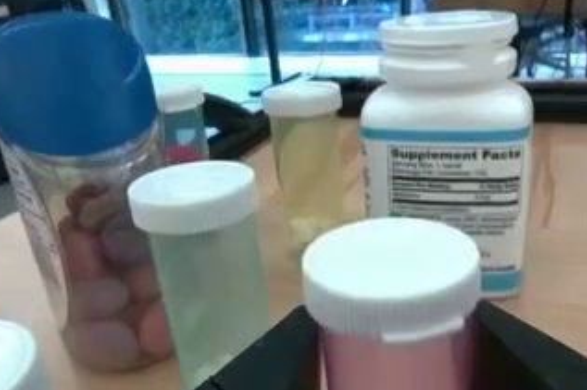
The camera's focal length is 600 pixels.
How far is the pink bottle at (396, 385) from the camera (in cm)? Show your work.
Actual size ≈ 2.2 cm
Edge pixels: (326, 385), (469, 385)
Size in the image = 469 - 326 = 143 px
Distance from the camera = focal length * actual size / size in the image = 600 * 2.2 / 143 = 9.2 cm
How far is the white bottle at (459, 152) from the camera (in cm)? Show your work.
Actual size ≈ 4.7 cm
Edge pixels: (364, 147), (529, 156)
Size in the image = sqrt((529 - 364)^2 + (156 - 147)^2) = 165 px
Distance from the camera = focal length * actual size / size in the image = 600 * 4.7 / 165 = 17.1 cm
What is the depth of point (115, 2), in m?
4.126
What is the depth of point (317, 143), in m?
0.208
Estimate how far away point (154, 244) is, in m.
0.124
